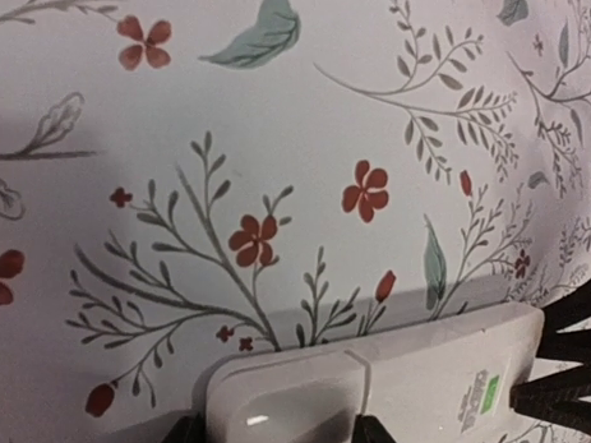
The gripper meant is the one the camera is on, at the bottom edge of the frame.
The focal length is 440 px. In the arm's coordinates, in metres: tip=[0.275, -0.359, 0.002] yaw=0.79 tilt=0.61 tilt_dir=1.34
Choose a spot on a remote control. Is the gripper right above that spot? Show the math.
Remote control: pixel (382, 392)
Going straight down, the gripper lands at: (277, 438)
Gap right in the image ≈ 0.027 m
Gap up in the image ≈ 0.007 m
Image right, in the arm's axes = (cos(yaw), sin(yaw)) = (cos(0.79), sin(0.79)) = (0.704, 0.710)
Image up, in the arm's axes = (-sin(yaw), cos(yaw)) = (-0.710, 0.704)
Move = gap right × image right + gap up × image up = 0.027 × (0.704, 0.710) + 0.007 × (-0.710, 0.704) = (0.014, 0.024) m
New position = tip + move = (0.275, -0.359) + (0.014, 0.024) = (0.289, -0.335) m
Length of the move = √(0.014² + 0.024²) = 0.028 m
Lined up (within 0.02 m)? 0.028 ≥ 0.02, so no
